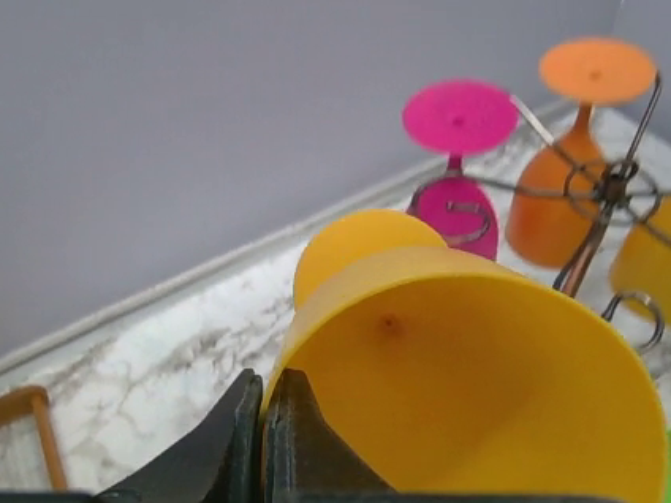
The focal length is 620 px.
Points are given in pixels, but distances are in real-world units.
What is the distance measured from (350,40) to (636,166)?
404 millimetres

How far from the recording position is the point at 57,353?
719 mm

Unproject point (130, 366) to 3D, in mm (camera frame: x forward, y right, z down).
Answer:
(702, -239, 133)

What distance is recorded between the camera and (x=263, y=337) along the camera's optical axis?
0.720 m

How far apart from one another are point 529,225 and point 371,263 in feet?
1.327

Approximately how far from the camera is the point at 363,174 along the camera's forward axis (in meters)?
0.870

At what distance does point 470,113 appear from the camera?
1.410 feet

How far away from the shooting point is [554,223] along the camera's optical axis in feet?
1.681

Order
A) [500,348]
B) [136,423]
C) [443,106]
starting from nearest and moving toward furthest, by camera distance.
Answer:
[500,348], [443,106], [136,423]

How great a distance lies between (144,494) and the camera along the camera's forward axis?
7.2 centimetres

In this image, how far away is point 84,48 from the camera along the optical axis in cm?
55.9

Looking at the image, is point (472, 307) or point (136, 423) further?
point (136, 423)

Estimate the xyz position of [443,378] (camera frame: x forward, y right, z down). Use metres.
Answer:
(0.190, 0.033, 0.039)

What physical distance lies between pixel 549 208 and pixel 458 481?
372 mm

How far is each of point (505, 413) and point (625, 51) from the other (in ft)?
1.227

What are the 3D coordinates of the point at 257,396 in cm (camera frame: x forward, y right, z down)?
(12.1, -1.6, 2.9)

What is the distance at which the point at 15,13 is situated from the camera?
511mm

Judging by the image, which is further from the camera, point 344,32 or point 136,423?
point 344,32

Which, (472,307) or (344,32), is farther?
(344,32)

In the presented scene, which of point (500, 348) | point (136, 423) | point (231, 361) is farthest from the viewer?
point (231, 361)

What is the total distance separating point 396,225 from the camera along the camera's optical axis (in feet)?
0.891

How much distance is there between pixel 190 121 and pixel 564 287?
0.419 metres

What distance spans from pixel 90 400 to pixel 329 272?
51.0 centimetres
